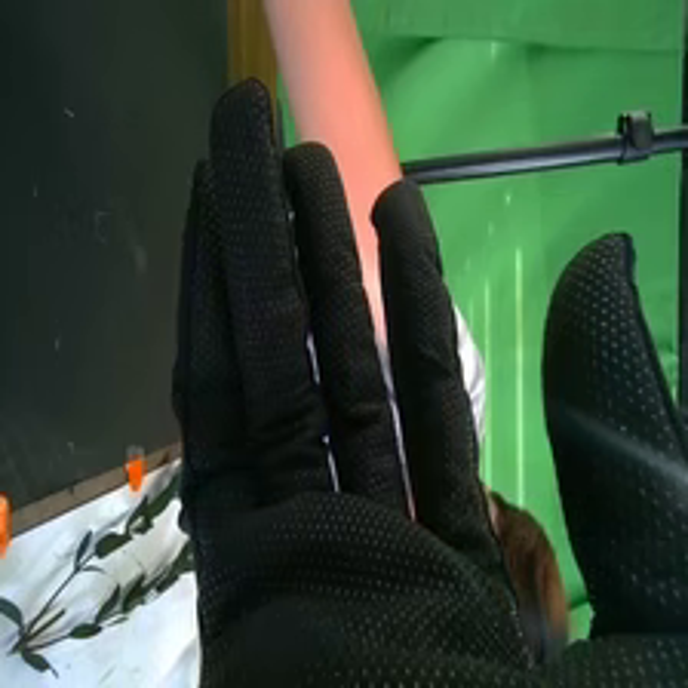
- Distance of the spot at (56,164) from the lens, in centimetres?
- 18.8 cm
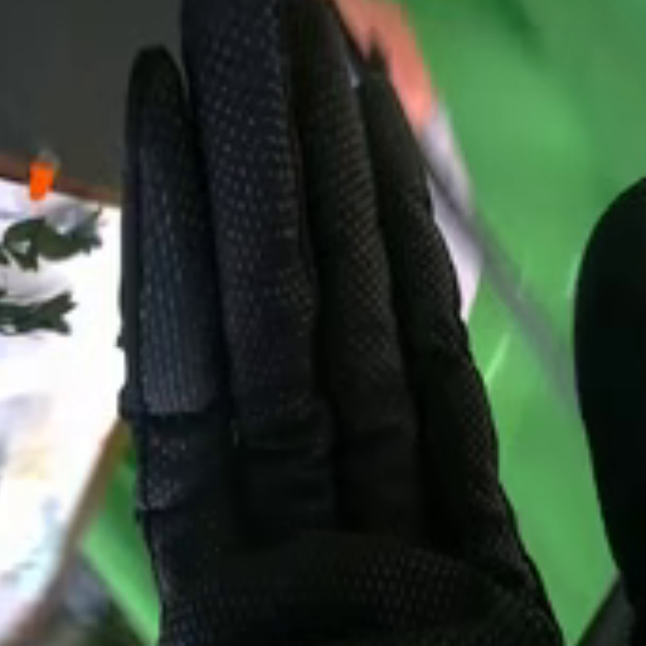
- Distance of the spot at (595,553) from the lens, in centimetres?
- 128.0 cm
